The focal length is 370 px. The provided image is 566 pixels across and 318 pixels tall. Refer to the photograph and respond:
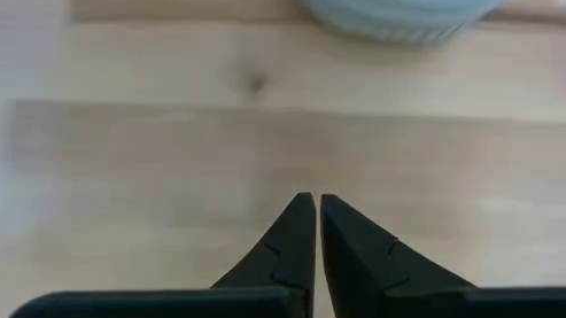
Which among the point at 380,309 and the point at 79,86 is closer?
the point at 380,309

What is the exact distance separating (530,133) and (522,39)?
37 mm

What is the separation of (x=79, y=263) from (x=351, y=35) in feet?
0.431

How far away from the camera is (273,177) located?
0.453 ft

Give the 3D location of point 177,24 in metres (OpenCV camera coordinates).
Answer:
(-0.040, -0.051, 0.141)

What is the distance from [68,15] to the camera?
0.460 feet

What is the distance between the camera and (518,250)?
13.8 centimetres

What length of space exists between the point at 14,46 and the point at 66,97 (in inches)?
1.09

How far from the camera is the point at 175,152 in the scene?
0.141m

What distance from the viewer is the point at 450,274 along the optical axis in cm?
6.2

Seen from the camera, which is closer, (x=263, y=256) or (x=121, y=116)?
(x=263, y=256)

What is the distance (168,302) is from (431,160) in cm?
12.3

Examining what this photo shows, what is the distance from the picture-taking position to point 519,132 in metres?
0.139

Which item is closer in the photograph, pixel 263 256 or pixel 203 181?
pixel 263 256

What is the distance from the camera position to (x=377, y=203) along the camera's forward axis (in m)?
0.136

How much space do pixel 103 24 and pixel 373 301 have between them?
136 millimetres

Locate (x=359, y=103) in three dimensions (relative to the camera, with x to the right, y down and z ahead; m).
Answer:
(0.029, -0.021, 0.139)

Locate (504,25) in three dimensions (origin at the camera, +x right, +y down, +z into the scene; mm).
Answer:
(86, -52, 141)

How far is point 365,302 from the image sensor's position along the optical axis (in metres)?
0.065

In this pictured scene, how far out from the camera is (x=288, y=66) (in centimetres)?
14.0

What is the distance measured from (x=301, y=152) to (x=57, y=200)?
0.093 m
